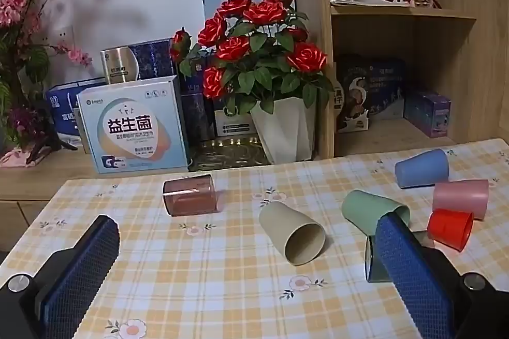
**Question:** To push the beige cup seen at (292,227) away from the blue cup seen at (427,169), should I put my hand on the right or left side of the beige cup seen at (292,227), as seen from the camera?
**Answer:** right

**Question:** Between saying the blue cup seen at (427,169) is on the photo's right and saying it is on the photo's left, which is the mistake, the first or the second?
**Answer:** the second

